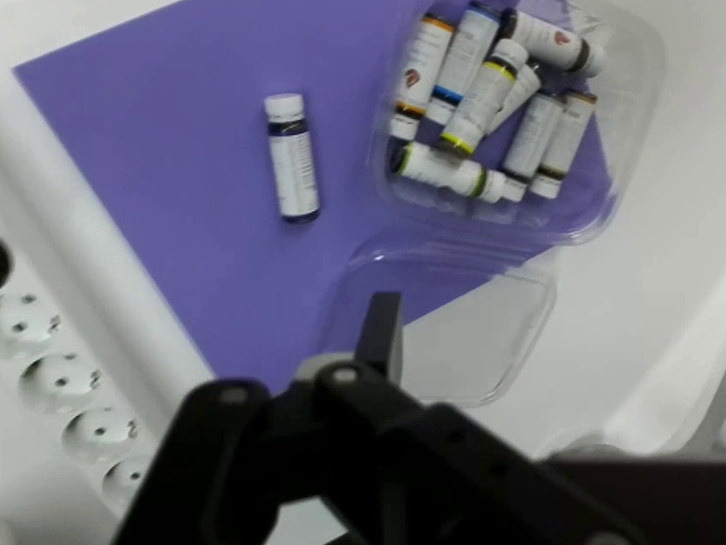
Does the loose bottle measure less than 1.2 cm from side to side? No.
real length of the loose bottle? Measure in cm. 7.7
